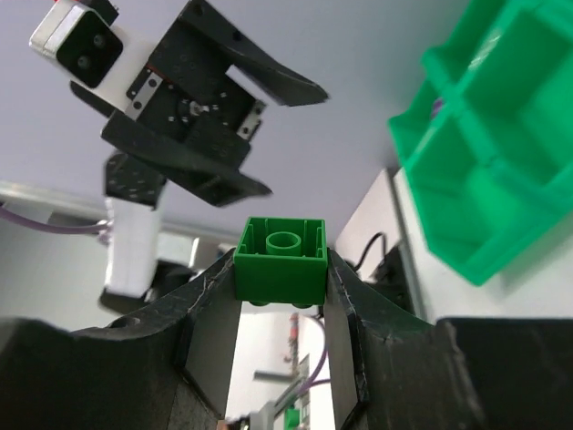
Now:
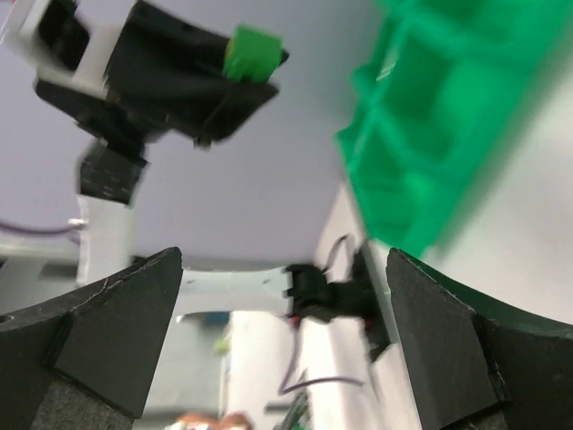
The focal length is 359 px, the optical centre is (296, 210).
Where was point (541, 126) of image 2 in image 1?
out of view
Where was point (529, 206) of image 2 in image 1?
out of view
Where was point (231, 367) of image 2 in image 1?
hidden
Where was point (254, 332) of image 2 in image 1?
hidden
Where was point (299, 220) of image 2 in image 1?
[327, 204]
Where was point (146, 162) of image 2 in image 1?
moved
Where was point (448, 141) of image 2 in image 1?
[543, 154]
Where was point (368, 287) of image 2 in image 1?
[403, 293]
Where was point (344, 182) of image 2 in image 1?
[385, 172]
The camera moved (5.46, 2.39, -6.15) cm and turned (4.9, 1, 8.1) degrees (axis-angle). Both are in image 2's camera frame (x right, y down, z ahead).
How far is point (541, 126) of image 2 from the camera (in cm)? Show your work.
In image 1: out of view, so can't triangulate
Depth by eye: about 31.3 cm
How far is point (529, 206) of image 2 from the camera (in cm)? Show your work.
In image 1: out of view, so can't triangulate
Depth by eye: about 31.9 cm
